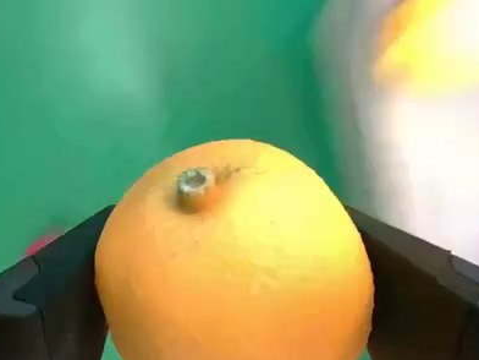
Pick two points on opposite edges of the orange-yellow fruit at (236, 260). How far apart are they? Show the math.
True size ~ 5.3 cm
Opposite edges: (95, 260), (367, 260)
Size in pixels = 367 - 95 = 272 px
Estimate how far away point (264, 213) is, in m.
0.070
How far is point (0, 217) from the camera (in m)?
0.211
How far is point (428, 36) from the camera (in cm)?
16.0
